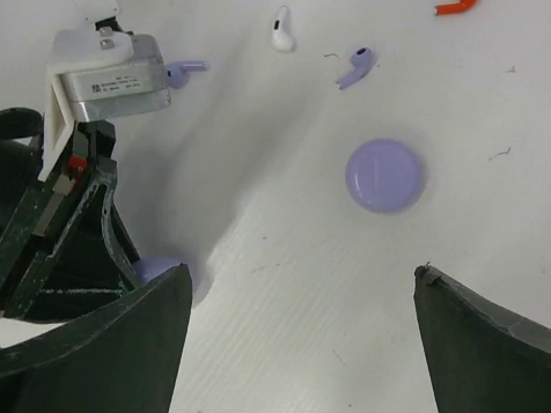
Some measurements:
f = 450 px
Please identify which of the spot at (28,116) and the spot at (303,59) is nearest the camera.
the spot at (28,116)
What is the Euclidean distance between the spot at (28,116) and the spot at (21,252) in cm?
7.2cm
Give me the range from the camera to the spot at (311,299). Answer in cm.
30.9cm
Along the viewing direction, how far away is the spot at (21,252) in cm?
21.9cm
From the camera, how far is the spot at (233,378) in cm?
31.3cm
